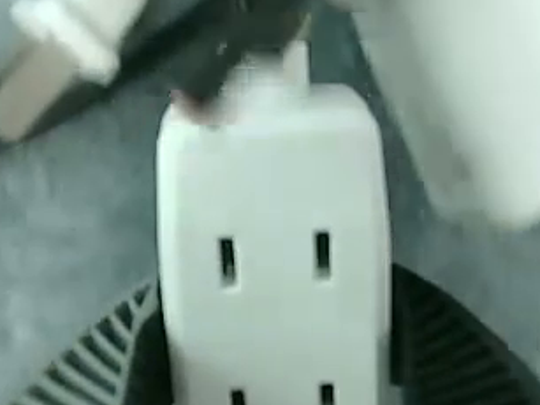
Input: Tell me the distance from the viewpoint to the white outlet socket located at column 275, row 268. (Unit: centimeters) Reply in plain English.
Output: The white outlet socket located at column 275, row 268 lies at roughly 10.2 cm from the camera.
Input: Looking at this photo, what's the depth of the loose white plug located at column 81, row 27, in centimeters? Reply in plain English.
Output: The loose white plug located at column 81, row 27 lies at roughly 10.1 cm from the camera.
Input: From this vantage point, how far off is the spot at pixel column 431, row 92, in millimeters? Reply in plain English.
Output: Seen from the camera, the spot at pixel column 431, row 92 lies at a depth of 108 mm.
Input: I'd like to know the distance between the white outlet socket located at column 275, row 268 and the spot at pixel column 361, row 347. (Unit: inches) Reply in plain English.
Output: The spot at pixel column 361, row 347 lies at a distance from the white outlet socket located at column 275, row 268 of about 0.6 in.
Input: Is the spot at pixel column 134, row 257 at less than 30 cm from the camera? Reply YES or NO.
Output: YES
